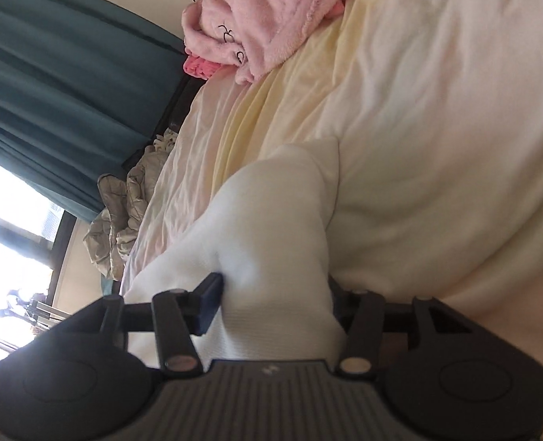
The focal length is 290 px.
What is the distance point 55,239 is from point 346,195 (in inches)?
73.18

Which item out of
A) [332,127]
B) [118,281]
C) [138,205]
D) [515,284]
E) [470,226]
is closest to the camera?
[515,284]

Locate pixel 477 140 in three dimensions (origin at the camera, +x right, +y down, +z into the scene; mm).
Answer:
(93, -35, 106)

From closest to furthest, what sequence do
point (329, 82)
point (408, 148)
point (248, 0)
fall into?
point (408, 148) → point (329, 82) → point (248, 0)

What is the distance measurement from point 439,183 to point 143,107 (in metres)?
1.745

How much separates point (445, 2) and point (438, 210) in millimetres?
147

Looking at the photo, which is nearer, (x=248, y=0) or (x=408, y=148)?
(x=408, y=148)

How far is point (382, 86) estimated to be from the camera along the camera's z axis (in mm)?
177

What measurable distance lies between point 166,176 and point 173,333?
1.917 ft

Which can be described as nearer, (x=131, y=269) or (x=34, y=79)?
(x=131, y=269)

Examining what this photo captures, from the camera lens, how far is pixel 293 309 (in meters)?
0.095

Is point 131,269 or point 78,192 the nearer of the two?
point 131,269

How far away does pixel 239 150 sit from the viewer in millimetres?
340

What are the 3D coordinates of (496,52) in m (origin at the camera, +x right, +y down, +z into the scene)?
(0.110, -0.080, 0.094)

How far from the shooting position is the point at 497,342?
0.178ft

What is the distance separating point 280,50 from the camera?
320mm

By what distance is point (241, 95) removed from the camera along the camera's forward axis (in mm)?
443

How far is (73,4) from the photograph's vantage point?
1150 millimetres

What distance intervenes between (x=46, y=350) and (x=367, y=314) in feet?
0.289

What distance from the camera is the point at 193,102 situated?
62.1cm

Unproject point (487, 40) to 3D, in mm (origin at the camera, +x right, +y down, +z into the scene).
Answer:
(110, -89, 98)

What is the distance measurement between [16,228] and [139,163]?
1.079 m

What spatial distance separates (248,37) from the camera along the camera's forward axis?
13.72 inches
